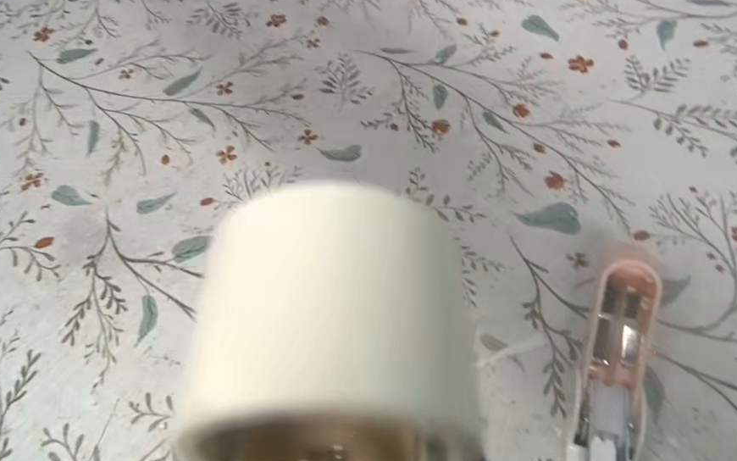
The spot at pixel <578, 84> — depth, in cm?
38 cm.
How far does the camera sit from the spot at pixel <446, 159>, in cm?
36 cm.
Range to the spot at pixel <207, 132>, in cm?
39 cm.
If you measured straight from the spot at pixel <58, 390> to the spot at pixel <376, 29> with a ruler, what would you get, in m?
0.30 m.
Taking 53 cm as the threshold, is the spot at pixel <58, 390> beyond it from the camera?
No.
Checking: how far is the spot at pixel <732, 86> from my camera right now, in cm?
36 cm.
